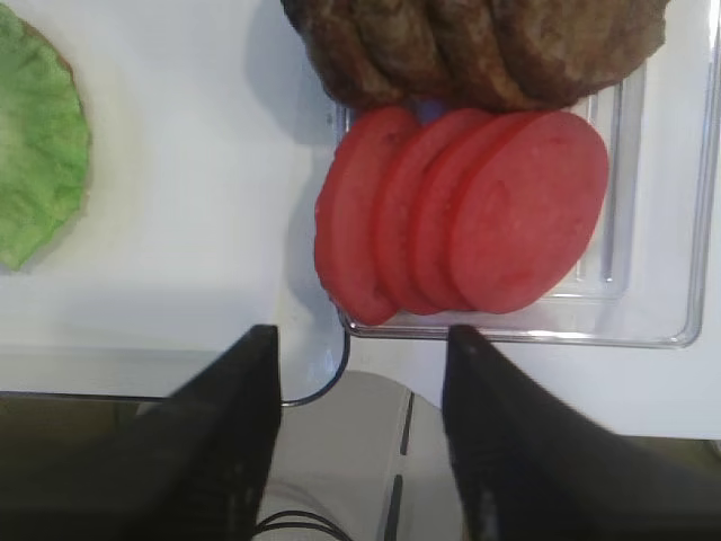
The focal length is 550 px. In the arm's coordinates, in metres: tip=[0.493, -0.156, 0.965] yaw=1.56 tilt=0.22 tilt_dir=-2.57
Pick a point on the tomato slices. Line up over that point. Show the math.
Tomato slices: at (472, 214)
Spot straight below the gripper: (388, 279)
Offset right in the picture ≈ 0.030 m
Offset up in the picture ≈ 0.024 m
Picture right, in the arm's axes = (cos(yaw), sin(yaw)) = (cos(1.56), sin(1.56)) = (0.011, 1.000)
Picture up, in the arm's axes = (-sin(yaw), cos(yaw)) = (-1.000, 0.011)
Move = offset right × picture right + offset up × picture up = 0.030 × (0.011, 1.000) + 0.024 × (-1.000, 0.011) = (-0.024, 0.030) m
Target = tip + move = (0.493, -0.156) + (-0.024, 0.030) = (0.469, -0.126) m
Distance to move = √((-0.024)² + 0.030²) = 0.038 m
Already lined up (within 0.02 m)? 0.038 ≥ 0.02, so no
